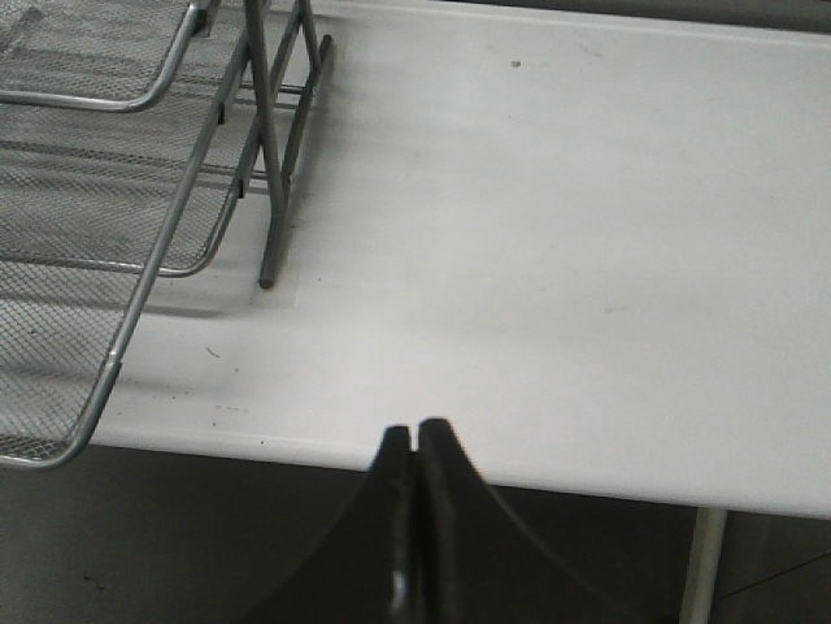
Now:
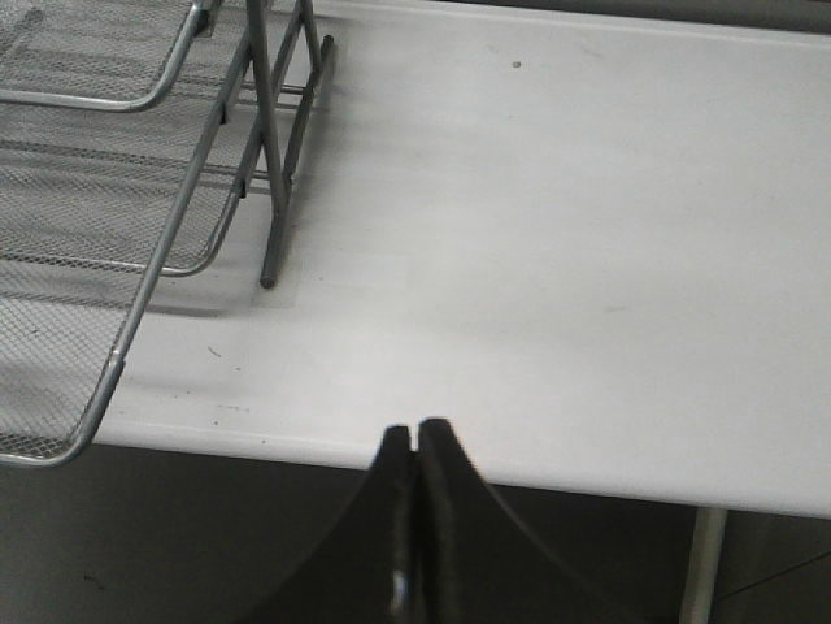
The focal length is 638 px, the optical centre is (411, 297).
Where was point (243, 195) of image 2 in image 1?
[241, 195]
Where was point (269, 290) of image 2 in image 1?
[268, 290]
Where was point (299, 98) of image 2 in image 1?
[298, 97]
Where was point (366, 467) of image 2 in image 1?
[366, 467]
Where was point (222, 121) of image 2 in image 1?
[220, 121]
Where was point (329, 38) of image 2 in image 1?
[328, 37]
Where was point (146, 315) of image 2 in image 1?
[143, 315]
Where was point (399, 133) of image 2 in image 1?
[398, 133]
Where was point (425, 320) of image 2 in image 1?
[424, 320]
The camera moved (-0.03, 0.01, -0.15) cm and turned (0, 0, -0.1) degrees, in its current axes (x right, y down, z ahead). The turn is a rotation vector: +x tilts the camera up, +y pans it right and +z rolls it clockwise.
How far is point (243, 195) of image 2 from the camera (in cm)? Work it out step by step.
Same point in image 1: (241, 195)
Lens distortion: small
Corrected for the turn = (241, 195) rotated by (0, 0, 0.1) degrees = (241, 195)
Parallax in x = 241 − 243 = -2 px, too small to triangulate
Depth ≈ 40.4 cm
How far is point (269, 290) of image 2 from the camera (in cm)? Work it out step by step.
Same point in image 1: (268, 290)
Lens distortion: small
Corrected for the turn = (268, 290) rotated by (0, 0, 0.1) degrees = (268, 290)
Parallax in x = 268 − 269 = -1 px, too small to triangulate
Depth ≈ 44.8 cm
